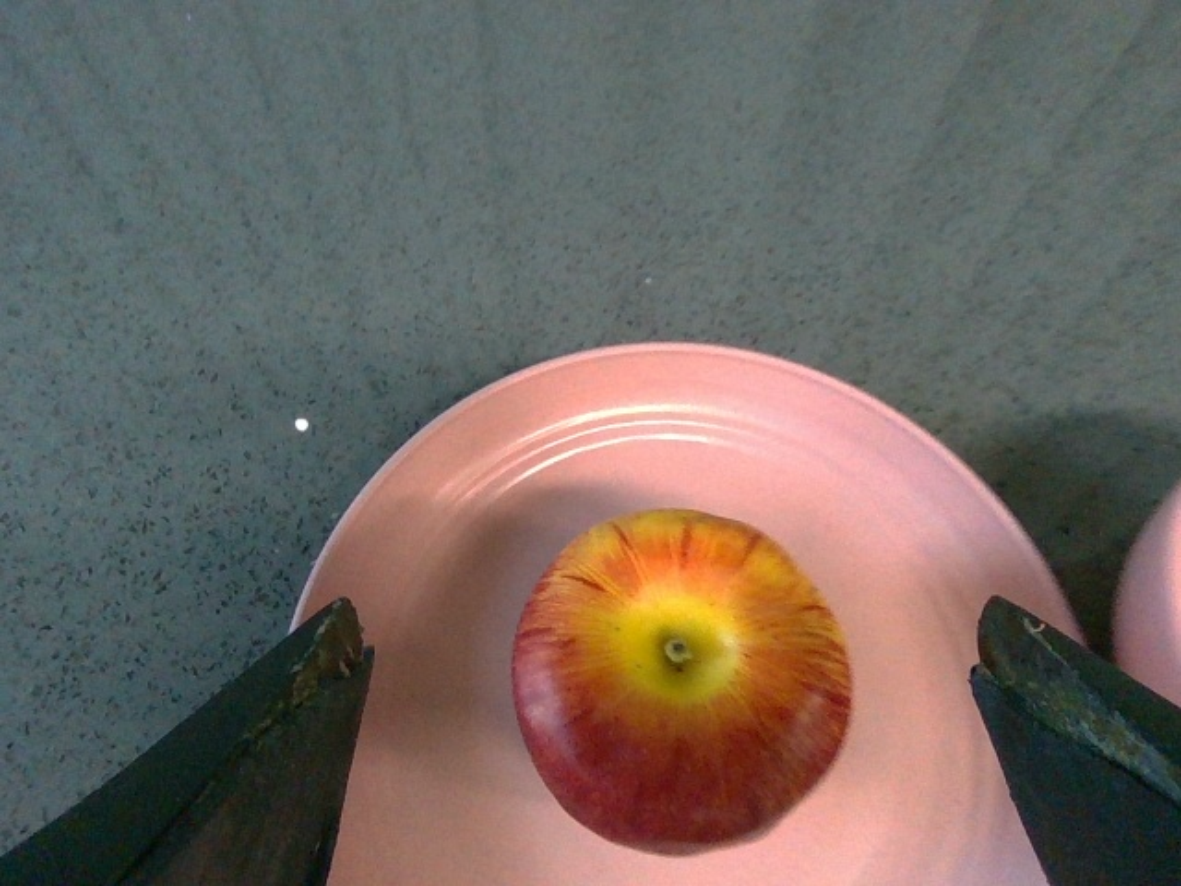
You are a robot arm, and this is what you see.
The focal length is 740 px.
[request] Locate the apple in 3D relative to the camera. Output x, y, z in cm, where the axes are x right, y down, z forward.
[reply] (1.7, 4.3, 13.5)
